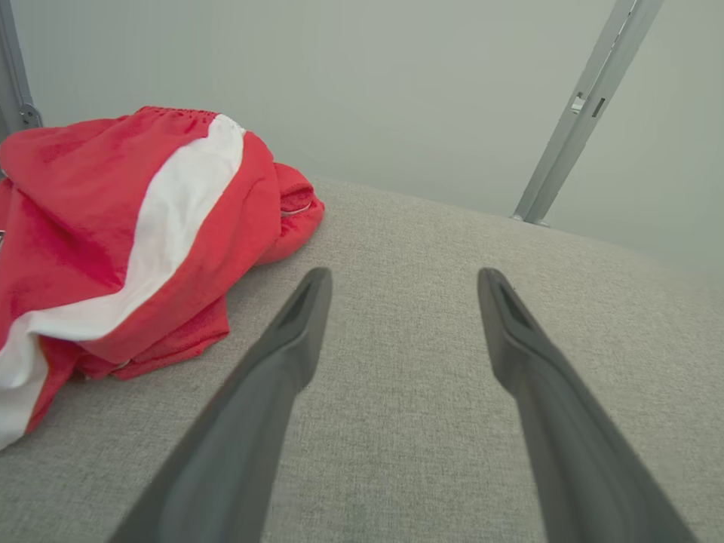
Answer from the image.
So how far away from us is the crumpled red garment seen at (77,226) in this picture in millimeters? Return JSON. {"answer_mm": 183}
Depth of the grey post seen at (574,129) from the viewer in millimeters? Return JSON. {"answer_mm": 655}
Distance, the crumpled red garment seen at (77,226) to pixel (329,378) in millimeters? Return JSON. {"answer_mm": 148}
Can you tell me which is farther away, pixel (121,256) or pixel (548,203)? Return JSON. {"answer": "pixel (548,203)"}
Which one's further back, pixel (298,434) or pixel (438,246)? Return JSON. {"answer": "pixel (438,246)"}
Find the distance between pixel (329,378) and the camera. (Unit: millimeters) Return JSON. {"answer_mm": 217}
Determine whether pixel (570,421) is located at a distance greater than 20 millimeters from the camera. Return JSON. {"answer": true}
